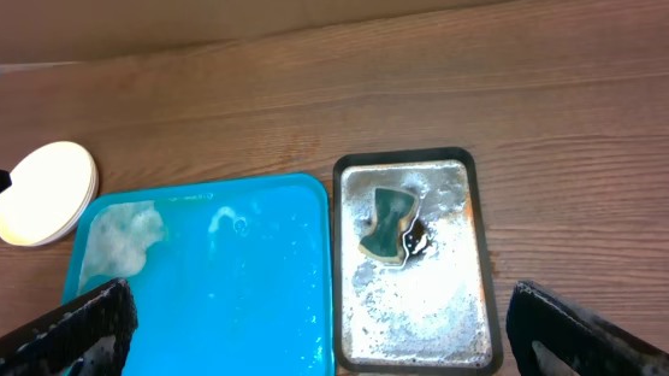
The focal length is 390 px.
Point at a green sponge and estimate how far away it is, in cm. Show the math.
Location: (379, 242)
Edge pixels: (380, 260), (397, 190)
Apparent span = sqrt((397 - 380)^2 + (260 - 190)^2) = 72 px
Actual span ≈ 9.2 cm
Distance = focal length * actual span / apparent span = 390 * 9.2 / 72 = 49.8 cm
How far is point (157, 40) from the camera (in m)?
0.754
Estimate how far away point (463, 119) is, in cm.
57.2
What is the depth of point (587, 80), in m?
0.552
